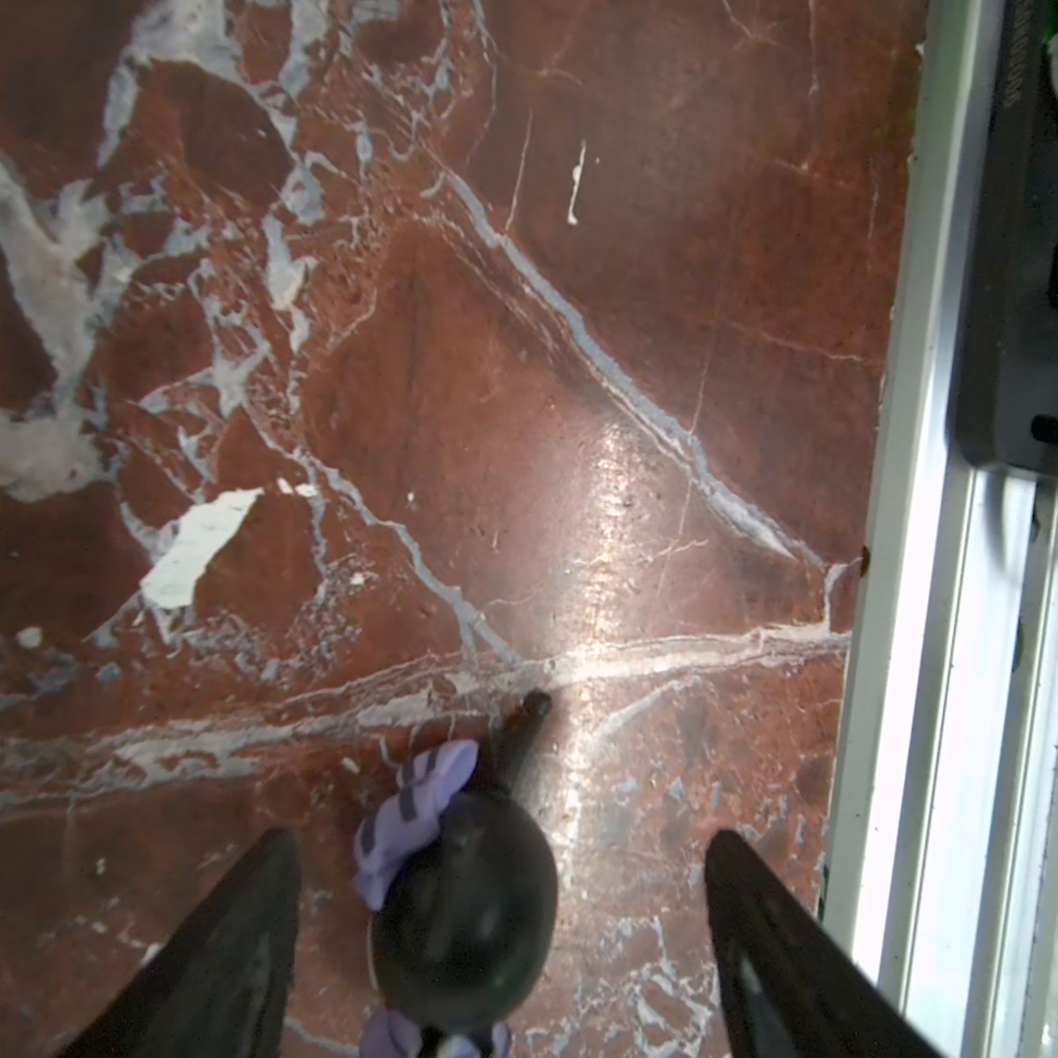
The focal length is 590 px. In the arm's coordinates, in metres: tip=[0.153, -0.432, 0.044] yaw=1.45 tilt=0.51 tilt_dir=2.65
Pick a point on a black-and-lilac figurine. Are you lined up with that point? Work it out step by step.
Black-and-lilac figurine: at (462, 906)
Going straight down, the gripper lands at: (476, 790)
Gap right in the image ≈ -0.006 m
Gap up in the image ≈ -0.010 m
Image right, in the arm's axes = (cos(yaw), sin(yaw)) = (cos(1.45), sin(1.45)) = (0.121, 0.993)
Image up, in the arm's axes = (-sin(yaw), cos(yaw)) = (-0.993, 0.121)
Move = gap right · image right + gap up · image up = -0.006 · (0.121, 0.993) + (-0.010) · (-0.993, 0.121) = (0.009, -0.007) m
Goal = tip + move = (0.153, -0.432) + (0.009, -0.007) = (0.162, -0.439) m
Distance to move = √(0.009² + (-0.007)²) = 0.011 m
Lined up (within 0.02 m)? 0.011 < 0.02, so yes
